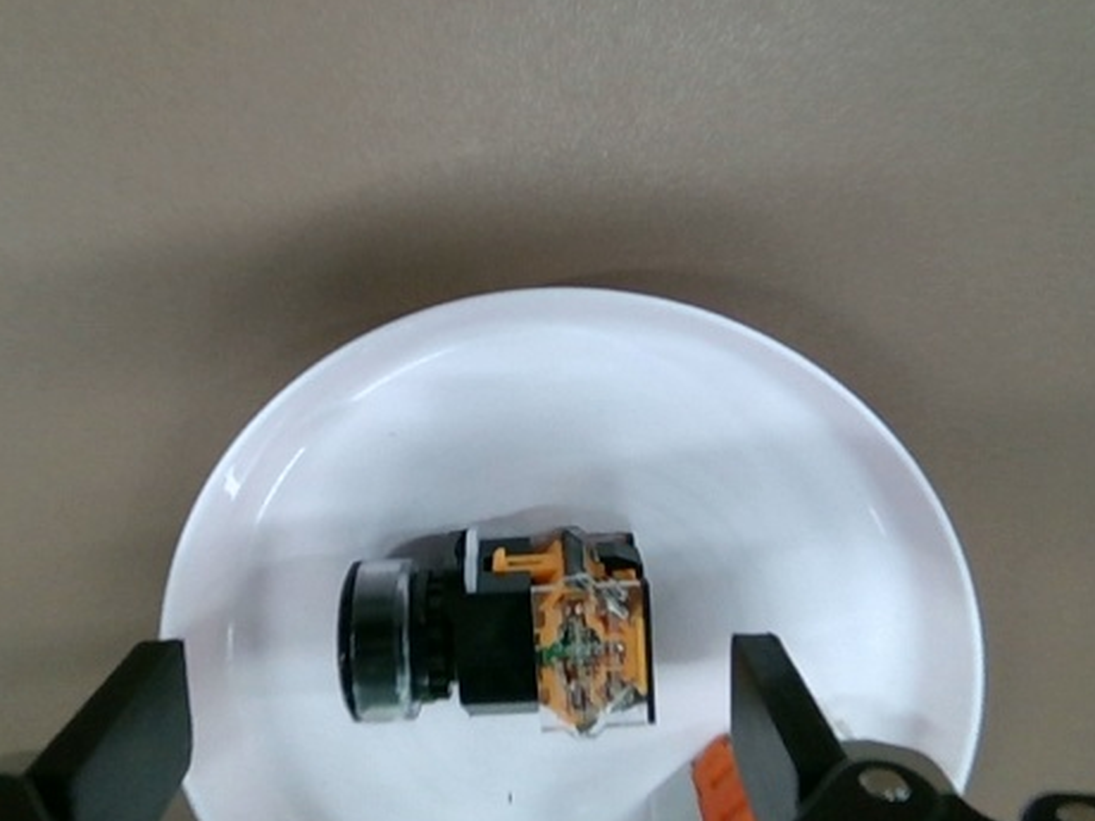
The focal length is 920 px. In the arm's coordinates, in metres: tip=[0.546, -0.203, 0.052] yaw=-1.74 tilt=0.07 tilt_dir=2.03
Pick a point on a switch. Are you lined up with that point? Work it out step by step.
Switch: pixel (496, 627)
Going straight down, the gripper lands at: (478, 564)
Error right in the picture ≈ 0.004 m
Error up in the picture ≈ -0.011 m
Picture right, in the arm's axes = (cos(yaw), sin(yaw)) = (cos(-1.74), sin(-1.74)) = (-0.168, -0.986)
Picture up, in the arm's axes = (-sin(yaw), cos(yaw)) = (0.986, -0.168)
Move = error right × picture right + error up × picture up = 0.004 × (-0.168, -0.986) + (-0.011) × (0.986, -0.168) = (-0.012, -0.002) m
Goal = tip + move = (0.546, -0.203) + (-0.012, -0.002) = (0.534, -0.205) m
Distance to move = √((-0.012)² + (-0.002)²) = 0.012 m
Lined up (within 0.02 m)? 0.012 < 0.02, so yes
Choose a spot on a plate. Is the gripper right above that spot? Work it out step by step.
Plate: pixel (705, 434)
Going straight down, the gripper lands at: (478, 564)
Error right in the picture ≈ 0.051 m
Error up in the picture ≈ 0.025 m
Picture right, in the arm's axes = (cos(yaw), sin(yaw)) = (cos(-1.74), sin(-1.74)) = (-0.168, -0.986)
Picture up, in the arm's axes = (-sin(yaw), cos(yaw)) = (0.986, -0.168)
Move = error right × picture right + error up × picture up = 0.051 × (-0.168, -0.986) + 0.025 × (0.986, -0.168) = (0.016, -0.054) m
Goal = tip + move = (0.546, -0.203) + (0.016, -0.054) = (0.562, -0.257) m
Distance to move = √(0.016² + (-0.054)²) = 0.056 m
Lined up (within 0.02 m)? 0.056 ≥ 0.02, so no
